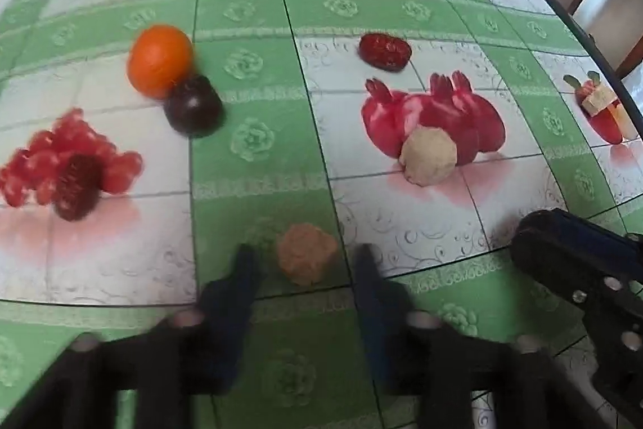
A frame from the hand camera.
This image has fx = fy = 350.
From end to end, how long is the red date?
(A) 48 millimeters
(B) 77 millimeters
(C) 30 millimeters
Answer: (C) 30 millimeters
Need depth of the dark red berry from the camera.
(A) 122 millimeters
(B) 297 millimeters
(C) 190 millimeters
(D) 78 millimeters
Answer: (A) 122 millimeters
